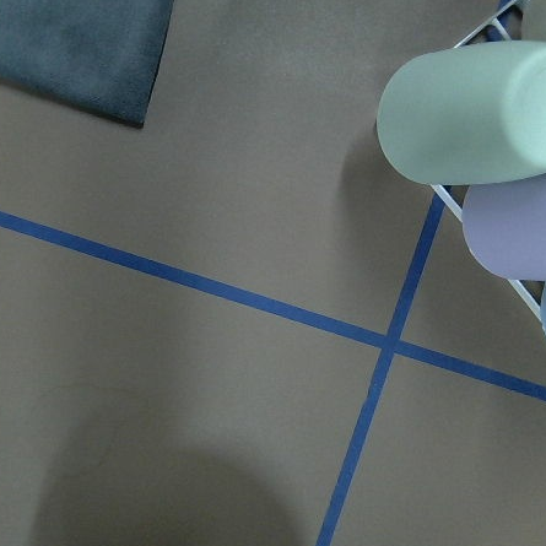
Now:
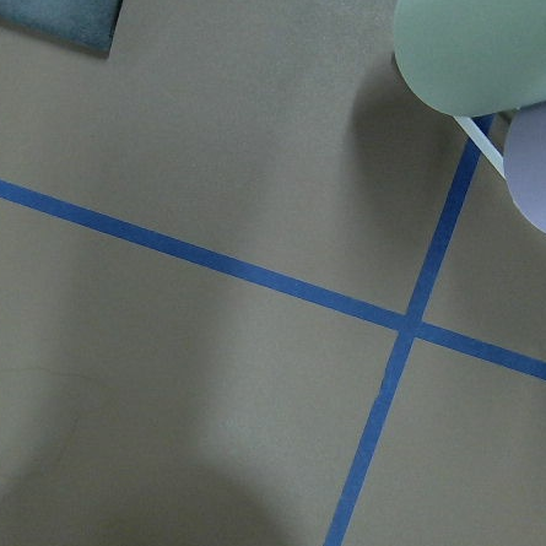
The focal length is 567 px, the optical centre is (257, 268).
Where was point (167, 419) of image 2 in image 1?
[193, 423]
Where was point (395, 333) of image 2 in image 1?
[378, 349]
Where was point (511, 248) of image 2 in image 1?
[469, 280]
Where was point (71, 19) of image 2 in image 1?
[114, 97]
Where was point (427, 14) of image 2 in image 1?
[403, 117]
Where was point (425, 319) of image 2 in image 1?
[402, 338]
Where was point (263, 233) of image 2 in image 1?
[271, 270]
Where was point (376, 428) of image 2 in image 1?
[363, 427]
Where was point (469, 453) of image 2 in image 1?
[438, 445]
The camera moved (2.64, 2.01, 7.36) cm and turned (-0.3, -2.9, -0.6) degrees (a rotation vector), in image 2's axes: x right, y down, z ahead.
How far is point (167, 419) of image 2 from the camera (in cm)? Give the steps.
Same point in image 1: (193, 423)
Lens distortion: small
With the camera's turn undone = (193, 423) rotated by (0.3, 2.9, 0.6) degrees = (220, 419)
Shift in x = 220 - 167 = 53 px
Pixels from centre = 220 - 257 = -37 px
Depth = (focal length · move right - pixels from centre · move ahead) / shift = (567 · 2.64 - (-37) · 7.36) / 53 = (1496.88 - (-272.32)) / 53 = 1769.2 / 53 = 33.4 cm
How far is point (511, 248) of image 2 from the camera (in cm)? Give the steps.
Same point in image 1: (469, 280)
Lens distortion: small
With the camera's turn undone = (469, 280) rotated by (0.3, 2.9, 0.6) degrees = (502, 280)
Shift in y = 280 - 248 = 32 px
Pixels from centre = 280 - 268 = 12 px
Depth = (focal length · move down - pixels from centre · move ahead) / shift = (567 · 2.01 - 12 · 7.36) / 32 = (1139.67 - 88.32) / 32 = 1051.35 / 32 = 32.9 cm
